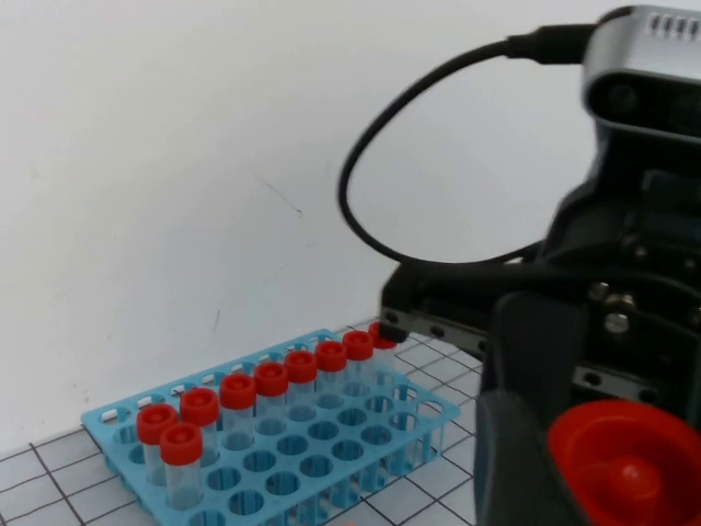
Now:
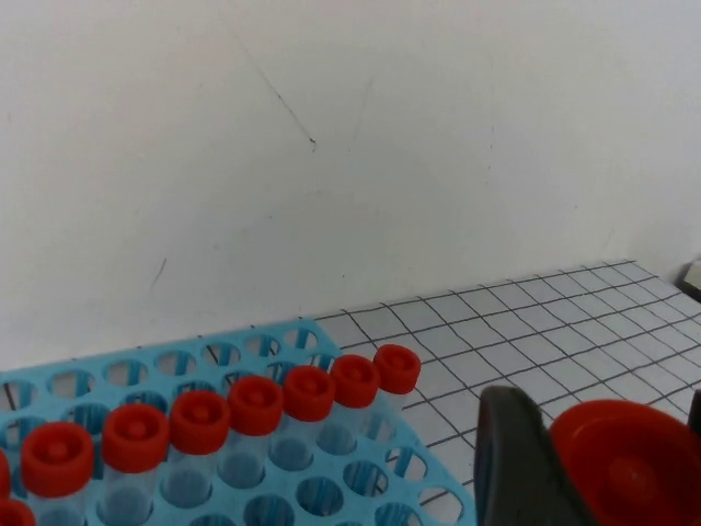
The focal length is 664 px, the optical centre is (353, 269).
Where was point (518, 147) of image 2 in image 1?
[445, 182]
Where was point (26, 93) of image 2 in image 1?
[123, 218]
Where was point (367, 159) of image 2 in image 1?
[338, 213]
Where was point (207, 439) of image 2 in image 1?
[277, 385]
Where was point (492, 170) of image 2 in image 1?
[430, 202]
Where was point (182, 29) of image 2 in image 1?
[205, 159]
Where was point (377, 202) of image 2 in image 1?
[353, 242]
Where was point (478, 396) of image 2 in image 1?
[456, 361]
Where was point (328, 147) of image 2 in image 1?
[309, 211]
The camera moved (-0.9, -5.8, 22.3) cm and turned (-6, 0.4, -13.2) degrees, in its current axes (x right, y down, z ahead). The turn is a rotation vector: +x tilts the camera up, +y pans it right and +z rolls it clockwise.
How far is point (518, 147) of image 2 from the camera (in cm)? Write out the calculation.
In image 1: (445, 182)
Lens distortion: small
With the camera's turn undone = (445, 182) rotated by (6, -0.4, 13.2) degrees = (468, 134)
Parallax in x = 468 - 518 = -50 px
Pixels from centre = 468 - 353 = 115 px
Depth = (focal length · move right - pixels from centre · move ahead) / parallax = (664 · (-0.9) - 115 · 22.3) / (-50) = (-597.6 - 2564.5) / (-50) = -3162.1 / (-50) = 63.2 cm
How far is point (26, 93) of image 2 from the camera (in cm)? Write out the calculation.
In image 1: (123, 218)
Lens distortion: small
With the camera's turn undone = (123, 218) rotated by (6, -0.4, 13.2) degrees = (140, 94)
Parallax in x = 140 - 26 = 114 px
Pixels from centre = 140 - 353 = -213 px
Depth = (focal length · move right - pixels from centre · move ahead) / parallax = (664 · (-0.9) - (-213) · 22.3) / 114 = (-597.6 - (-4749.9)) / 114 = 4152.3 / 114 = 36.4 cm
